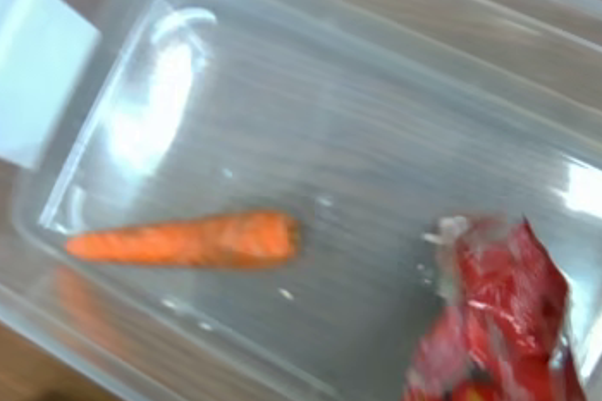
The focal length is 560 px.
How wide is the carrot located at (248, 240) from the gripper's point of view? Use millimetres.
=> 22 mm
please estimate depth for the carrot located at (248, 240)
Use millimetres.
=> 268 mm
